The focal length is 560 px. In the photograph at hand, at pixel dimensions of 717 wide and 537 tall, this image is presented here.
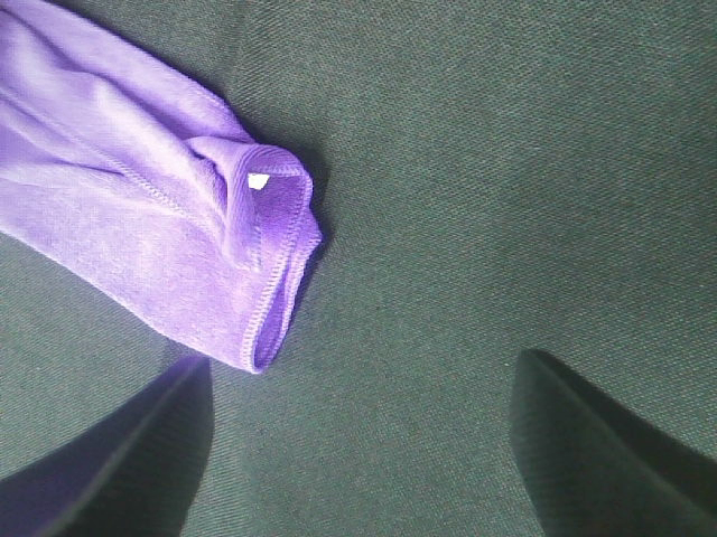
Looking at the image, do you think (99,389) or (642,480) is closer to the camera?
(642,480)

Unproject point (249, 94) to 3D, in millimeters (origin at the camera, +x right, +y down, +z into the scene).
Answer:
(-56, -79, 286)

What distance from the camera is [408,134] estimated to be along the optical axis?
26.3cm

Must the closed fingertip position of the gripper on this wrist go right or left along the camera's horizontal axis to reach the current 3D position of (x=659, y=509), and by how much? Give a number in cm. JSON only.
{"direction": "right", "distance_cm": 3.5}

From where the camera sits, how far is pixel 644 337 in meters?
0.240

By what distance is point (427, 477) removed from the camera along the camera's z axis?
0.914ft

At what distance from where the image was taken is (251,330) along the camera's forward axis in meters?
0.291

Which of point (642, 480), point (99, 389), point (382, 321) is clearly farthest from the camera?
point (99, 389)

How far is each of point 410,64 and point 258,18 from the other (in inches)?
3.22

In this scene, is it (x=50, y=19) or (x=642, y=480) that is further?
(x=50, y=19)

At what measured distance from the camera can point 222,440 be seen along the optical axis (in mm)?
316

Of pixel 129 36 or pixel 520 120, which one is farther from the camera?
pixel 129 36

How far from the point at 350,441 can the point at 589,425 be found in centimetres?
22.0

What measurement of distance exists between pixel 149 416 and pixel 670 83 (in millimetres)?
231

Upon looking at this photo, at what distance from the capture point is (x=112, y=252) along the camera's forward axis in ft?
1.021

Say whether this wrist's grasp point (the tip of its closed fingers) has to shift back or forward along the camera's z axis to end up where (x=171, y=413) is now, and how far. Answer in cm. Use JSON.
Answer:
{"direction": "back", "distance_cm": 2.5}

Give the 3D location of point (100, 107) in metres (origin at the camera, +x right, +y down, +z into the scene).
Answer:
(-0.135, -0.074, 0.295)

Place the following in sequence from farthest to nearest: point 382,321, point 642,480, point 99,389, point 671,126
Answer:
point 99,389
point 382,321
point 671,126
point 642,480

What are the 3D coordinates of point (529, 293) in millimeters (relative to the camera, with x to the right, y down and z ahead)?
(77, 20, 253)

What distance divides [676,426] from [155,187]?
0.270 meters

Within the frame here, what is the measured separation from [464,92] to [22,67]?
0.237 m

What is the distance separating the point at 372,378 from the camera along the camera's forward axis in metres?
0.282

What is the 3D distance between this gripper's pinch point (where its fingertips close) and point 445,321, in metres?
0.152

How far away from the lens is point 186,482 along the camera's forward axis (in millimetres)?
104

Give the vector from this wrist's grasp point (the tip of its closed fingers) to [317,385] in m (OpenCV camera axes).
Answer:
(-0.022, 0.040, 0.172)

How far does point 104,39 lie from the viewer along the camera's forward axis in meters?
0.298

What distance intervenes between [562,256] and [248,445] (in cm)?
19.4
